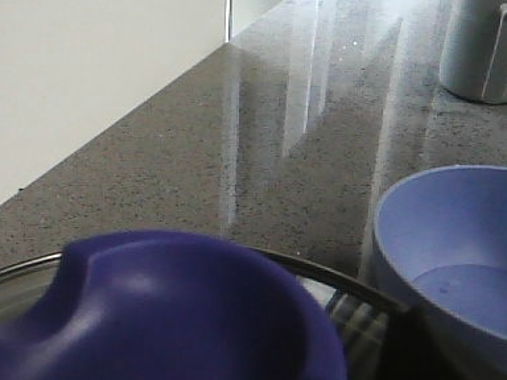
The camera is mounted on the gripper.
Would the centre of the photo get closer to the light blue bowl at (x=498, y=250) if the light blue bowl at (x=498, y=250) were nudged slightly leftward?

Yes.

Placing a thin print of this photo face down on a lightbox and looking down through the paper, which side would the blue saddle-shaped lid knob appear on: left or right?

Right.

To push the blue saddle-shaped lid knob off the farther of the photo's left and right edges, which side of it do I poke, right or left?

Left.

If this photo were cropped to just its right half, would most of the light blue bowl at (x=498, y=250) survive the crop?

Yes.

